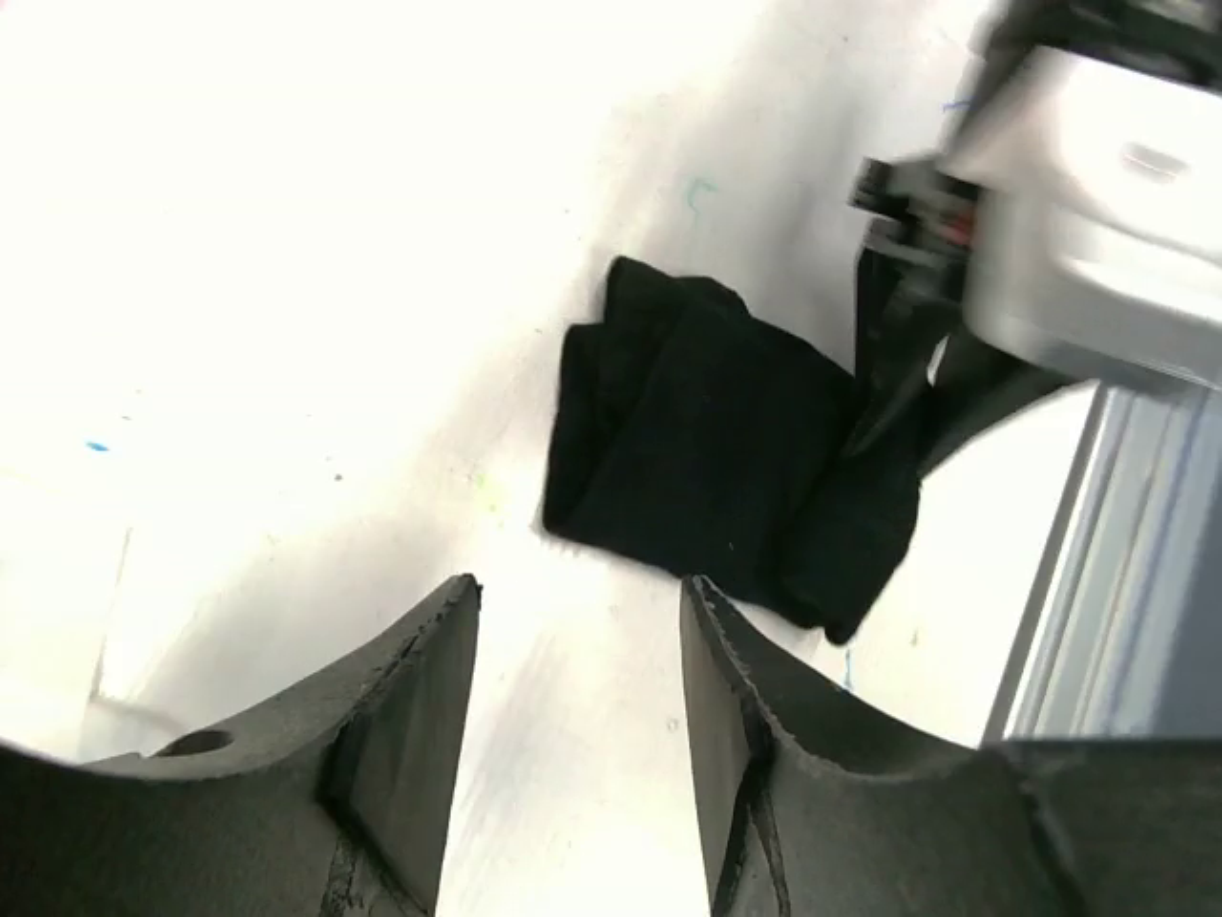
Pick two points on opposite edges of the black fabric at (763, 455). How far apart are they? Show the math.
Real size ≈ 13.5 cm
Opposite edges: (562, 379), (915, 514)
Size in the image = √((915 − 562)² + (514 − 379)²) = 378 px
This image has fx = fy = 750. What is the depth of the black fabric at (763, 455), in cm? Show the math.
Distance from the camera = focal length × real size ÷ size in the image = 750 × 13.5 ÷ 378 = 26.8 cm
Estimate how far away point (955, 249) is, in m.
0.170
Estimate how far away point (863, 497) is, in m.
0.263
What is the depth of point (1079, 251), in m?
0.113
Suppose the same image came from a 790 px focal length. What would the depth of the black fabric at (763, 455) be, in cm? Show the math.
Distance from the camera = focal length × real size ÷ size in the image = 790 × 13.5 ÷ 378 = 28.2 cm
